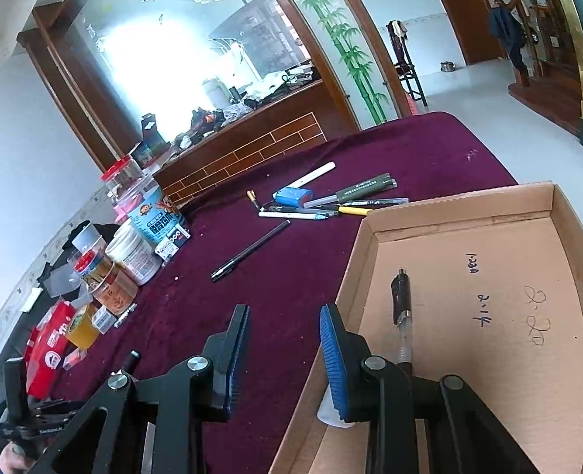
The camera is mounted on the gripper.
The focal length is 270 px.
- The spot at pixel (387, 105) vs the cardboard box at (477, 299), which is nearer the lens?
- The cardboard box at (477, 299)
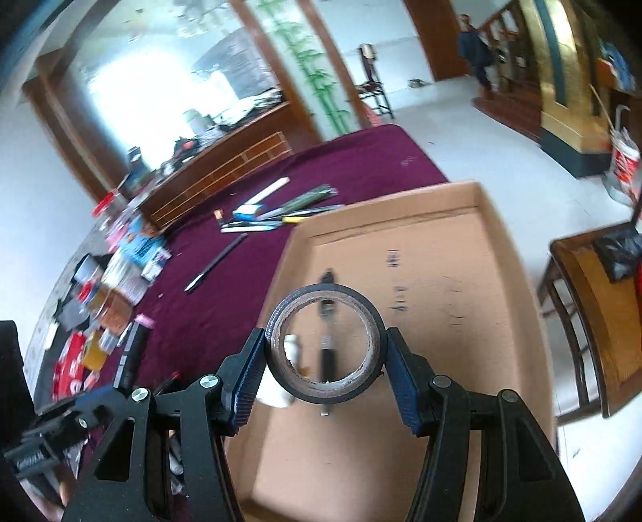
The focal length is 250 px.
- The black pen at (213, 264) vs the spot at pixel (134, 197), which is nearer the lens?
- The black pen at (213, 264)
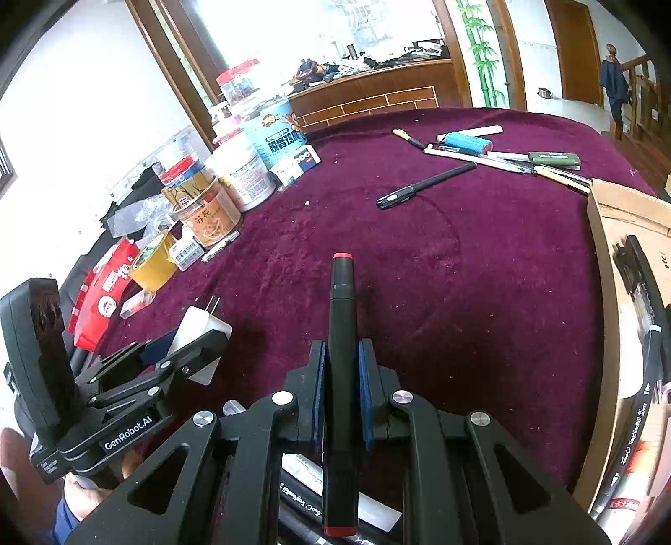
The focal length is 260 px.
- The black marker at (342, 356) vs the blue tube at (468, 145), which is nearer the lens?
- The black marker
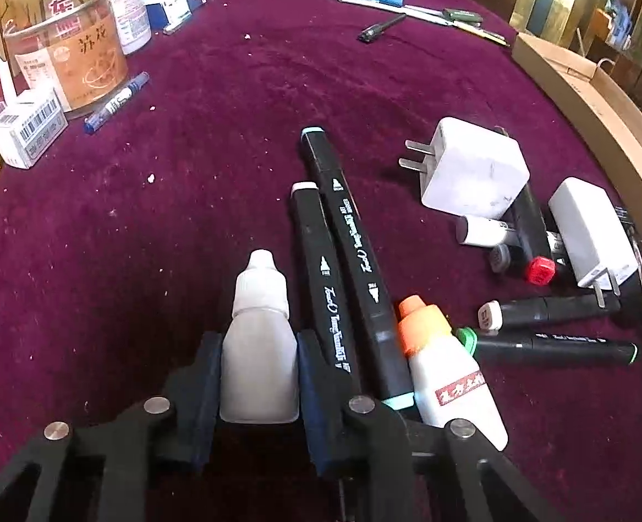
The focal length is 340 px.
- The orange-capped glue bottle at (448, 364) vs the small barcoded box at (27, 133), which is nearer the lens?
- The orange-capped glue bottle
